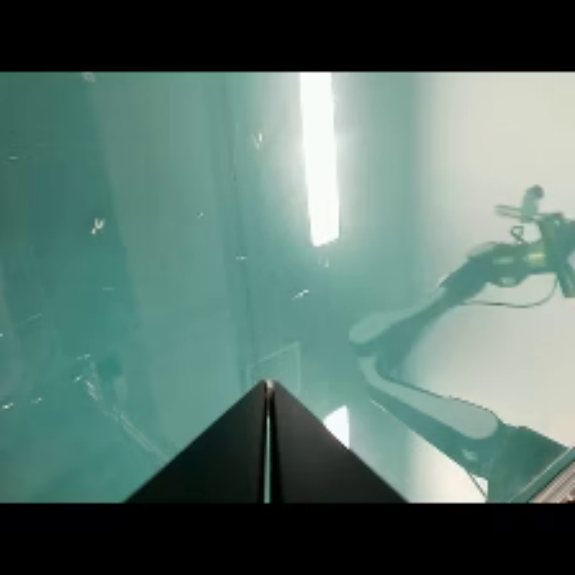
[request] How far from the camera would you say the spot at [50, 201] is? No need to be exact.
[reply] About 10in
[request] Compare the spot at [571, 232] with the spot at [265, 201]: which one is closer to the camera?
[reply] The spot at [265, 201]
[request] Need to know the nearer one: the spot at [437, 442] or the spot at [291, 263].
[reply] The spot at [291, 263]
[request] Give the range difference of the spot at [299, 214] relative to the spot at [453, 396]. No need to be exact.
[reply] About -6in
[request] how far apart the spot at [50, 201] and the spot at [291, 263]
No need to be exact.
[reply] About 5in
